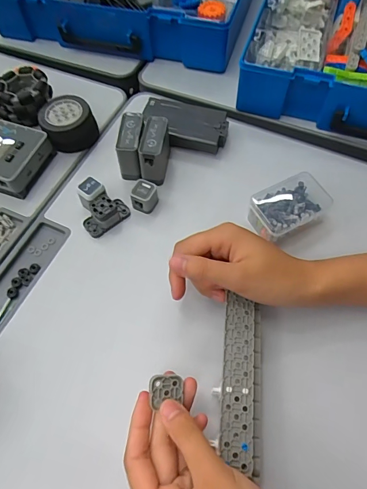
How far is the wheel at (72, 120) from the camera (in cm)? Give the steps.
Edge pixels: (38, 123), (97, 123)
Physical span ≈ 7.1 cm
Apparent span = 97 - 38 = 59 px
Focal length ≈ 360 px
Distance = focal length · physical span / apparent span = 360 · 7.1 / 59 = 43.3 cm
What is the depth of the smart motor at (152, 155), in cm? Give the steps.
Edge pixels: (160, 116), (148, 181)
Physical span ≈ 7.3 cm
Apparent span = √((160 - 148)² + (181 - 116)²) = 66 px
Distance = focal length · physical span / apparent span = 360 · 7.3 / 66 = 39.8 cm
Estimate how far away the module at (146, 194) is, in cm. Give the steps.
Edge pixels: (144, 180), (145, 213)
Physical span ≈ 3.6 cm
Apparent span = √((145 - 144)² + (213 - 180)²) = 33 px
Distance = focal length · physical span / apparent span = 360 · 3.6 / 33 = 39.3 cm
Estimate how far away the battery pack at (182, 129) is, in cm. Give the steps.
Edge pixels: (142, 114), (227, 132)
Physical span ≈ 10.5 cm
Apparent span = √((227 - 142)² + (132 - 114)²) = 87 px
Distance = focal length · physical span / apparent span = 360 · 10.5 / 87 = 43.4 cm
